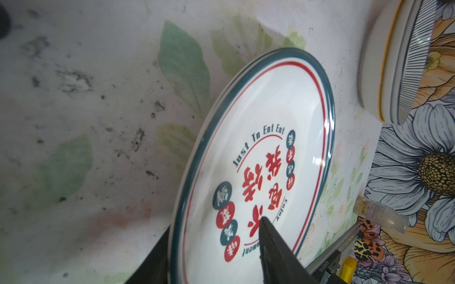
[request] distance left right from fingers to the top plate near (258, 165)? In mm, please. Leave out the unit. Use signs: + is left.
[reply] -33
[request] Teleop check: in the wrist view, should I jog up or down to line up with the top plate near (258, 165), and how far? In mm, please. Leave out the unit. Use signs: + is up.
[reply] +4
[request] Is the top plate near (258, 165) still farther away than 40 mm along the line the tool tip is pointing?
[reply] yes
